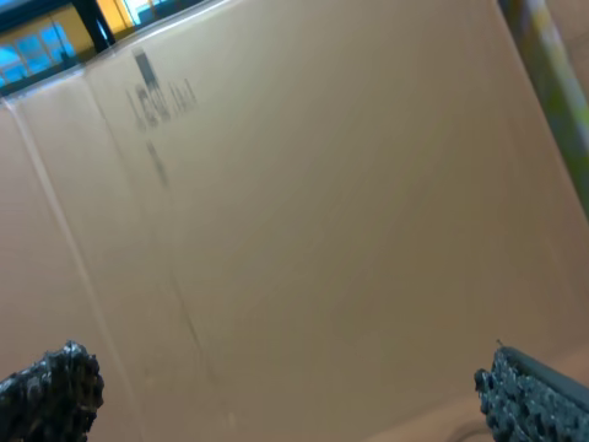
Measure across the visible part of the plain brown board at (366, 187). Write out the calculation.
Actual span ≈ 66.9 cm
Opposite edges: (172, 270), (541, 114)
Span in the image = √((541 − 172)² + (270 − 114)²) = 401 px
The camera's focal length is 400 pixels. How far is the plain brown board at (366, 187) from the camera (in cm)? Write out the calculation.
Depth = focal length × actual span / span in the image = 400 × 66.9 / 401 = 66.7 cm
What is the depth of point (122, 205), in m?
0.67
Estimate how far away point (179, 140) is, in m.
0.67
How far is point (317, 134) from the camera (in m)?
0.67
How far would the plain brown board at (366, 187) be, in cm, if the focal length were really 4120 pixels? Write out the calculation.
Depth = focal length × actual span / span in the image = 4120 × 66.9 / 401 = 687.4 cm
